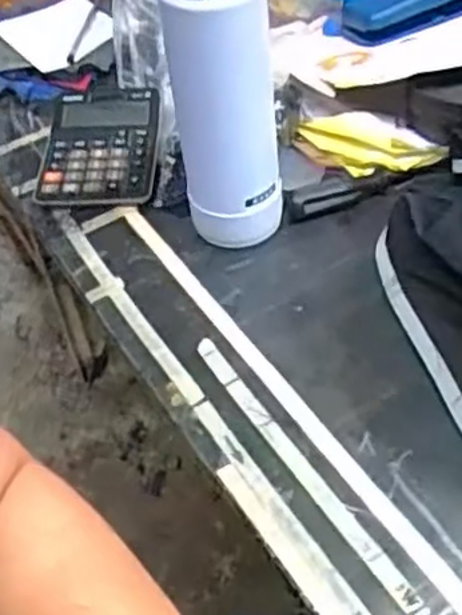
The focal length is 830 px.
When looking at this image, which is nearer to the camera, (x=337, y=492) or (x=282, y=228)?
(x=337, y=492)

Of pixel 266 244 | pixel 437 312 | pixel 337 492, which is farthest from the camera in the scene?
pixel 266 244

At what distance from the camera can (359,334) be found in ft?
1.973

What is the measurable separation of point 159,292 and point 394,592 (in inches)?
11.66

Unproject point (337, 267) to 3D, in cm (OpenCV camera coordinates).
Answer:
(8.2, -3.1, 64.1)

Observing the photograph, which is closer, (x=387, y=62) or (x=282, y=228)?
(x=282, y=228)

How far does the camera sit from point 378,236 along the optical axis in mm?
649

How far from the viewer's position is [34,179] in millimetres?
747

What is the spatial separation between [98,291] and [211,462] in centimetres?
18.4

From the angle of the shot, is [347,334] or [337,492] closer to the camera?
[337,492]

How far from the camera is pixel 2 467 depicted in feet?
1.348

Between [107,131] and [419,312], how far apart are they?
35.5 cm

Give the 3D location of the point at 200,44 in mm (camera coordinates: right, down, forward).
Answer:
(-20, -175, 547)

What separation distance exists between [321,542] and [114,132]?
0.445 metres

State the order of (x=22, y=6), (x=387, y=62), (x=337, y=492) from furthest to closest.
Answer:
(x=22, y=6) → (x=387, y=62) → (x=337, y=492)

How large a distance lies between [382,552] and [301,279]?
0.230 meters

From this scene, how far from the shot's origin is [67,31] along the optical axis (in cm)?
98.5

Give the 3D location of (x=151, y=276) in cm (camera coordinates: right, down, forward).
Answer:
(-6.4, -2.5, 67.5)

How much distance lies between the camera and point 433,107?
2.334ft

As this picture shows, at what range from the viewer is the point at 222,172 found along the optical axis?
638 millimetres

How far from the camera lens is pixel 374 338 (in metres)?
0.595

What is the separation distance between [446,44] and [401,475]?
1.566ft

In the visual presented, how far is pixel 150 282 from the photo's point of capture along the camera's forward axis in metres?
0.669
